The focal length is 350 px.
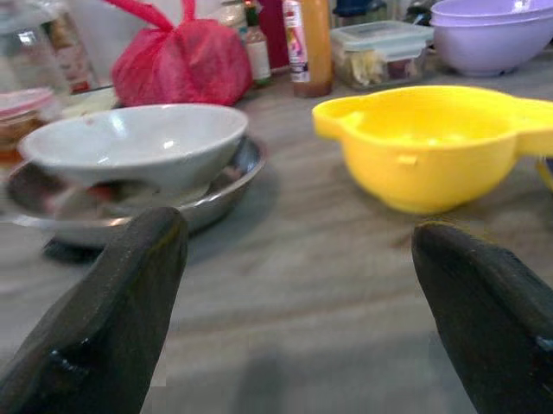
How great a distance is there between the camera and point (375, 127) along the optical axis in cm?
24.9

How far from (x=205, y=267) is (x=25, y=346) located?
0.14 meters

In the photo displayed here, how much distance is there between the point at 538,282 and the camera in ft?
0.21

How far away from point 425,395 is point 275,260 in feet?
0.32

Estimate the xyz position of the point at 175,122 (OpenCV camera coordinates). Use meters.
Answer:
(-0.087, -0.070, 0.291)

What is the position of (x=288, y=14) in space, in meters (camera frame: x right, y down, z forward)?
(0.010, -0.224, 0.406)

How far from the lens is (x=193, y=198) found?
0.738 ft

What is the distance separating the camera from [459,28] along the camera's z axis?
392 millimetres

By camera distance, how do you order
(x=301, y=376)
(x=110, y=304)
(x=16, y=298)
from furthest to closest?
1. (x=16, y=298)
2. (x=301, y=376)
3. (x=110, y=304)

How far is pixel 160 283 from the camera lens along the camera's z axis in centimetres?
7.8

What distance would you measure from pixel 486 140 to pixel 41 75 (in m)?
0.55

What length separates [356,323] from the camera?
0.499 ft

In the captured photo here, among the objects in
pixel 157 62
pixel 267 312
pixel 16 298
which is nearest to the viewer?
pixel 267 312

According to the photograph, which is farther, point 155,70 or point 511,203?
point 155,70

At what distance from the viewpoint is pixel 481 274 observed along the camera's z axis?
6.9 centimetres

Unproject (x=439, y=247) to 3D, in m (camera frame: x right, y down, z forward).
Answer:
(0.039, 0.010, 0.086)

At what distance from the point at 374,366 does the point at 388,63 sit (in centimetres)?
37.5

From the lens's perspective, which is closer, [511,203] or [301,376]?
[301,376]

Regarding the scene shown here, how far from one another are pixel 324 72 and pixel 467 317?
408 mm

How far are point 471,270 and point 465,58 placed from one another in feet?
1.40

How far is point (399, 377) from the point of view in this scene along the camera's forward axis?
0.425 ft

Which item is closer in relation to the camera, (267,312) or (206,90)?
(267,312)

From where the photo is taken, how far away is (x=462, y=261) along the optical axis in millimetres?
75
